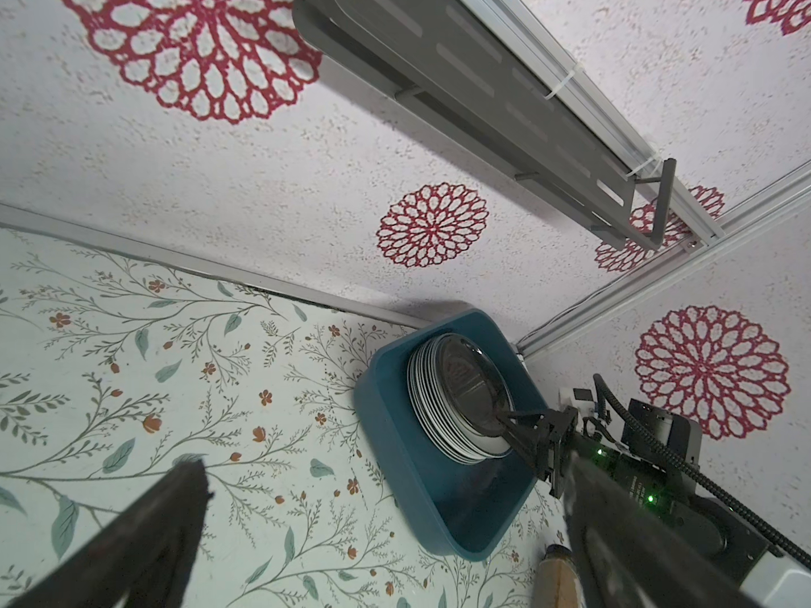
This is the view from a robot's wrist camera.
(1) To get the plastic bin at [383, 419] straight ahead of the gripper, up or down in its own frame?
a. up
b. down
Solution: b. down
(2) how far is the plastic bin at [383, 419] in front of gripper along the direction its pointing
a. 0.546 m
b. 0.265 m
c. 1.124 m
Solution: b. 0.265 m
